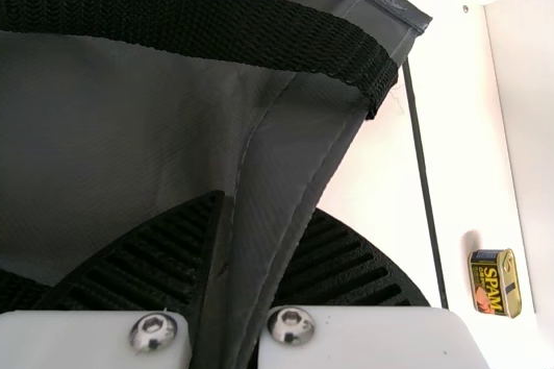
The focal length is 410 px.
the tin measured width: 6.9 centimeters
the tin longest dimension: 9.6 centimeters
